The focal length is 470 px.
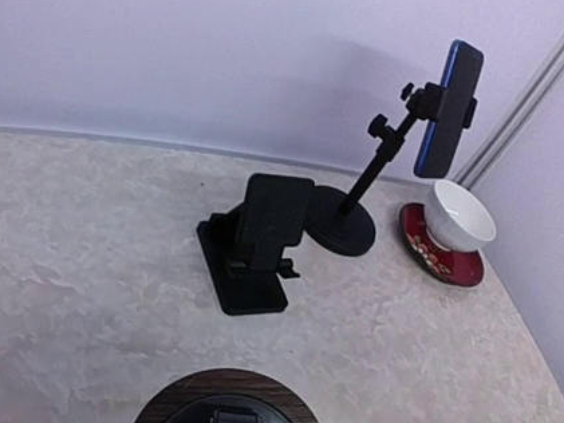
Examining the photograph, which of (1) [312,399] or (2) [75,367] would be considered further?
(1) [312,399]

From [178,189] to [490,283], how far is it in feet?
1.621

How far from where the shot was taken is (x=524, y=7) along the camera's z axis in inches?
24.03

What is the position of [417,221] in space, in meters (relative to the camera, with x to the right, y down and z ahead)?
(0.198, 0.013, 0.677)

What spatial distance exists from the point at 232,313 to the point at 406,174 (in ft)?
1.601

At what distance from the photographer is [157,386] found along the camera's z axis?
0.350 m

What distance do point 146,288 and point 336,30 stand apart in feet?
1.249

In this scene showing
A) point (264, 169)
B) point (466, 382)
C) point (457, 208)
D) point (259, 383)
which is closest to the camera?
point (259, 383)

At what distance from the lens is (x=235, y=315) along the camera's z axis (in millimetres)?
436

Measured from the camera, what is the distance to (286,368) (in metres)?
0.417

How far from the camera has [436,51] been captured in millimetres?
630

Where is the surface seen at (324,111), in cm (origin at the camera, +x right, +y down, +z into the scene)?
(6.1, -14.0, 65.3)

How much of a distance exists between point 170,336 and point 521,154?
2.275 ft

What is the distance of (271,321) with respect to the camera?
45.0cm

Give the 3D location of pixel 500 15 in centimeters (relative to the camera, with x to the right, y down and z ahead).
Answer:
(32.3, -29.2, 61.0)

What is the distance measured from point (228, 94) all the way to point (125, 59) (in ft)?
0.456

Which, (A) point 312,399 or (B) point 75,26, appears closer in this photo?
(A) point 312,399

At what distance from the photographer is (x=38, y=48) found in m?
0.448

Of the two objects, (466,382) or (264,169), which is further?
(264,169)

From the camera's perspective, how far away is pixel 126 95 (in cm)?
53.4

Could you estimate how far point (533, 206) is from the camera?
752 millimetres

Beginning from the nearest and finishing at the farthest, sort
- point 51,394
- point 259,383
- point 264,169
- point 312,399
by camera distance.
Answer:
point 259,383 → point 51,394 → point 312,399 → point 264,169

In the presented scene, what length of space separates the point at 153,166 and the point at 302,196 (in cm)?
20.4
